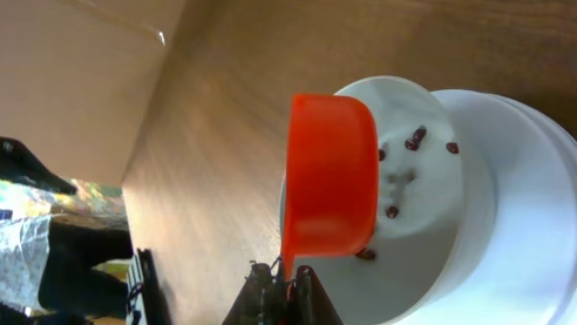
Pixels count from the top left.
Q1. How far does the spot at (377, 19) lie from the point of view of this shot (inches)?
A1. 12.8 in

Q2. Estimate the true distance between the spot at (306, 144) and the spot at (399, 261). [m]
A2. 0.122 m

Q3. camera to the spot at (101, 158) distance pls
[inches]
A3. 37.8 in

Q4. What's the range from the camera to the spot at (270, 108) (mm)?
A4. 442 mm

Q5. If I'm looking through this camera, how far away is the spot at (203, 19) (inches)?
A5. 28.4 in

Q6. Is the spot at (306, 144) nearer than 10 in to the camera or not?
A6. yes

